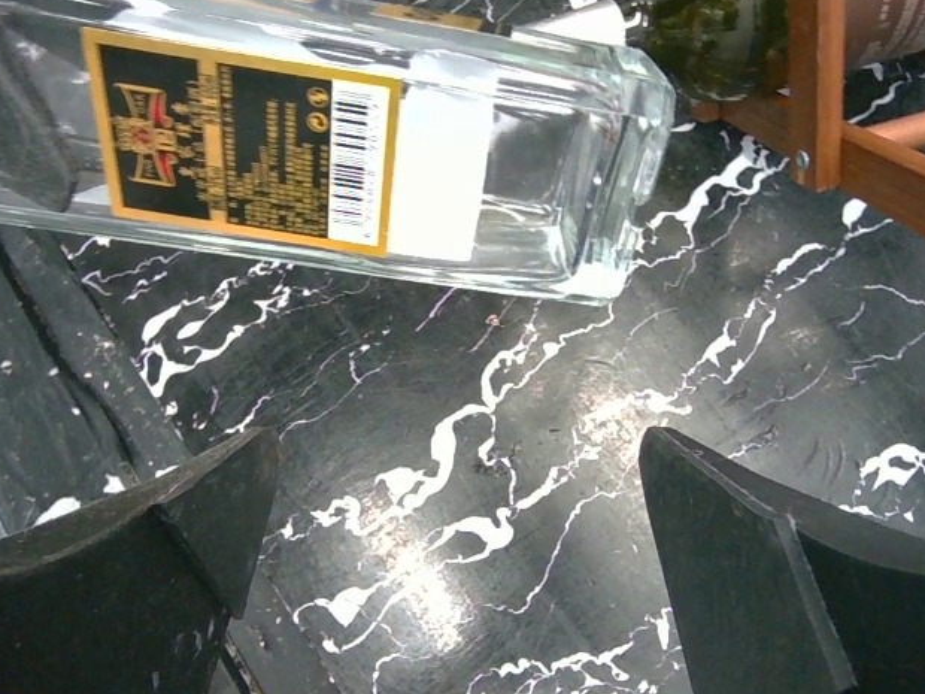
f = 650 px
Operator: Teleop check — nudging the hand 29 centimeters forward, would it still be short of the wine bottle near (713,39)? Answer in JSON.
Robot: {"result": false}
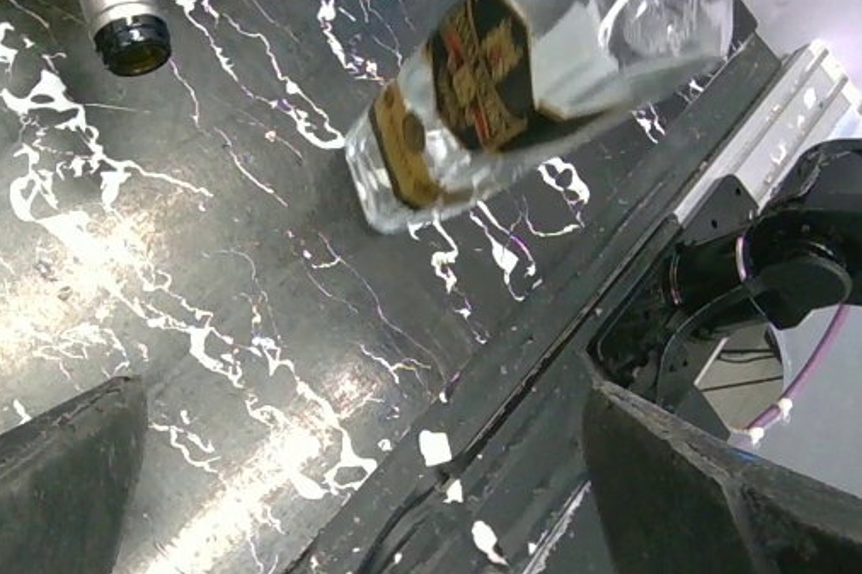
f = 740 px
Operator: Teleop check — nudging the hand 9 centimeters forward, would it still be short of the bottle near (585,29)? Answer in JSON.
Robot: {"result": true}
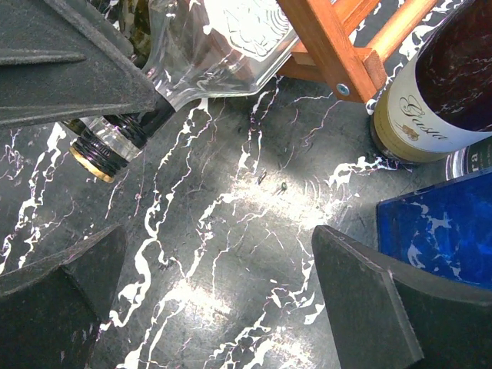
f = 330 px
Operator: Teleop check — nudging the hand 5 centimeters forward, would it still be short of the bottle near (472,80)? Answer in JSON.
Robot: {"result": true}
